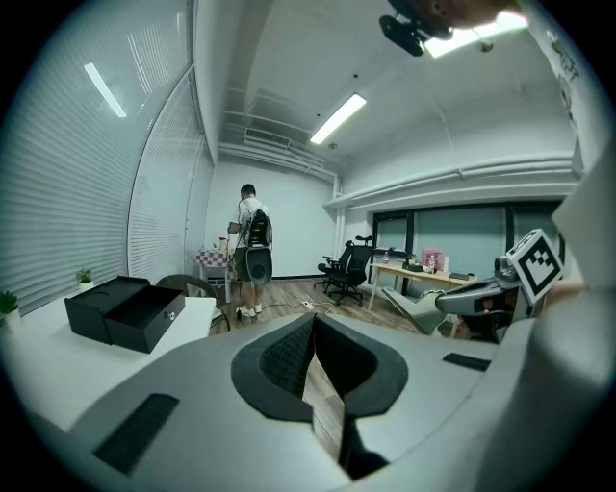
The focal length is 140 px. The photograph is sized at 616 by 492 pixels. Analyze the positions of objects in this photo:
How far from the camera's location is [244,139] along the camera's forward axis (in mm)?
2443

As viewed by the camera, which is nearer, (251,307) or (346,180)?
(251,307)

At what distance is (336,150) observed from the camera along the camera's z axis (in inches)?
126.38

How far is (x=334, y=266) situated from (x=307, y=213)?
1.604 meters

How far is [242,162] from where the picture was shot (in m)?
2.900

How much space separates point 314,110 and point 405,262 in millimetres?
2971

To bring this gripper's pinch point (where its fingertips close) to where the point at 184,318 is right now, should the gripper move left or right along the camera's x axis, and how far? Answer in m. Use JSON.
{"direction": "left", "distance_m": 0.364}

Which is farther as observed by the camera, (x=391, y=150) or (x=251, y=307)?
(x=391, y=150)

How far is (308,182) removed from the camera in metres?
3.689

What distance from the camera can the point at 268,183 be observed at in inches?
126.09

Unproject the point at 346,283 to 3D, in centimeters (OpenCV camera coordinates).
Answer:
(58.0, 64.7, 231.2)

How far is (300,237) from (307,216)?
0.583 meters

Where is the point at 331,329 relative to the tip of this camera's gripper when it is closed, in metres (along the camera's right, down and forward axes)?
(0.005, 0.001, -0.025)

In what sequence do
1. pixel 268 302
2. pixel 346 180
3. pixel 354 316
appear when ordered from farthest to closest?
pixel 346 180 → pixel 268 302 → pixel 354 316

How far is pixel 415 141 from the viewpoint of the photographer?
6.574ft

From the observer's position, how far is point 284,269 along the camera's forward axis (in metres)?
3.414

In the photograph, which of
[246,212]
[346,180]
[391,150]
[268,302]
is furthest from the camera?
[346,180]

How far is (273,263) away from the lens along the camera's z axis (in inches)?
129.58

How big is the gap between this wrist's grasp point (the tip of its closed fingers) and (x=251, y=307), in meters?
1.976

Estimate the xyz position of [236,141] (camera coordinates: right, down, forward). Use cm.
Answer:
(-163.8, -227.7, 258.7)

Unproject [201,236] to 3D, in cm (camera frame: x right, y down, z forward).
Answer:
(-202.4, -14.9, 232.0)

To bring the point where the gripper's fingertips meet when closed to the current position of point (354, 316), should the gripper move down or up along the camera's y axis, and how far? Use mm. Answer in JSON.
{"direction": "down", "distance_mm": 972}

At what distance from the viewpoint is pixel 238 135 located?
258.1 cm

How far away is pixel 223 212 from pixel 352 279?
285.1cm

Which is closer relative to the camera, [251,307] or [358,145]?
[251,307]

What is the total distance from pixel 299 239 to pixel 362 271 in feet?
5.947

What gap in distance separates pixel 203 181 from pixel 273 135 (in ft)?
5.471
